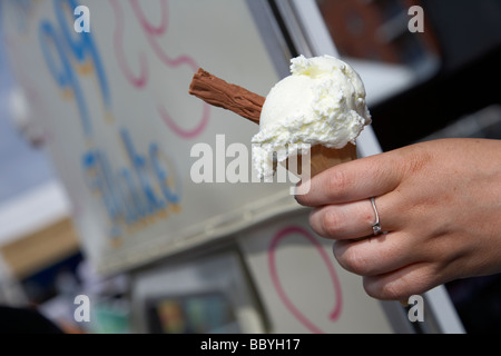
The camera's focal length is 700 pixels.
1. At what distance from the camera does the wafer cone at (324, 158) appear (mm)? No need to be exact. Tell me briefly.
The depth is 357 mm.
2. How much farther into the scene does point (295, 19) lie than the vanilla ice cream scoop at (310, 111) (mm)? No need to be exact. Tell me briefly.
About 97 mm.
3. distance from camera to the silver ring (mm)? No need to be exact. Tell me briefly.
It's roughly 336 mm from the lens.
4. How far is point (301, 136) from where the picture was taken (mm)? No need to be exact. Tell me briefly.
344 mm.
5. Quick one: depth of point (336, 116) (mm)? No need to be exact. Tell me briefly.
Roughly 341 mm from the viewpoint.
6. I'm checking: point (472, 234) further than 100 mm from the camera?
Yes.
